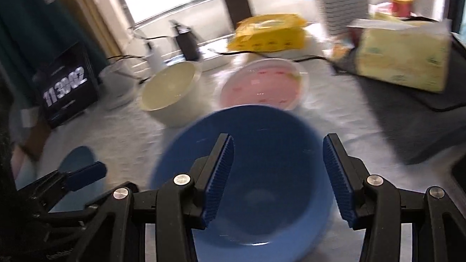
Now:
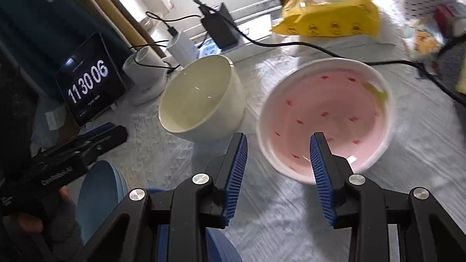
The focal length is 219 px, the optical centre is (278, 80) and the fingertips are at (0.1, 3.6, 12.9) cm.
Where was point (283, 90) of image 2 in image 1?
[233, 81]
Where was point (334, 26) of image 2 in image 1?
[272, 43]
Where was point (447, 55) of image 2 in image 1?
[352, 54]
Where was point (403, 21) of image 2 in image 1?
[325, 39]
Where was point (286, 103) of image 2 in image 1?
[235, 90]
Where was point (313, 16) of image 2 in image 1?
[256, 36]
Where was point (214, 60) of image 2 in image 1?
[184, 64]
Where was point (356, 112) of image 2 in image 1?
[284, 96]
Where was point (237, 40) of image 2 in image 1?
[198, 57]
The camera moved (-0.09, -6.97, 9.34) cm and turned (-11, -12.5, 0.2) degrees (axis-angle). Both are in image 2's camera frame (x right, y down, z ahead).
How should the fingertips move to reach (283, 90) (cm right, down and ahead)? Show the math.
In image 1: (233, 81)
Lens distortion: small
With the camera's turn undone = (233, 81) rotated by (11, 12.5, -0.2) degrees = (281, 39)
Parallax in y = 39 - 90 = -51 px
Pixels from centre = 39 - 80 = -41 px
Depth = (focal length · move down - pixels from centre · move ahead) / parallax = (219 · (-6.97) - (-41) · 9.34) / (-51) = (-1526.43 - (-382.94)) / (-51) = -1143.49 / (-51) = 22.4 cm
Right of the camera = (x - centre x) · depth / focal length = (283 - 278) · 22.4 / 219 = 0.5 cm
Down from the camera = (y - centre y) · depth / focal length = (90 - 80) · 22.4 / 219 = 1.0 cm
From the fingertips = (right, down, depth) - fingertips = (0.5, 1.0, 22.4) - (0.1, 3.6, 12.9) = (0.4, -2.6, 9.5) cm
Would the fingertips close on that exact spot? no
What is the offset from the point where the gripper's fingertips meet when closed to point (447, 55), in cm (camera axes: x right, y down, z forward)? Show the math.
In image 1: (352, 54)
Lens distortion: too large to triangulate
Depth by eye ≈ 17.7 cm
Right of the camera ≈ 17.7 cm
Down from the camera ≈ -2.7 cm
From the fingertips = (right, down, depth) - fingertips = (17.7, -2.7, 17.7) - (0.1, 3.6, 12.9) = (17.6, -6.3, 4.8) cm
Would the fingertips close on that exact spot? no
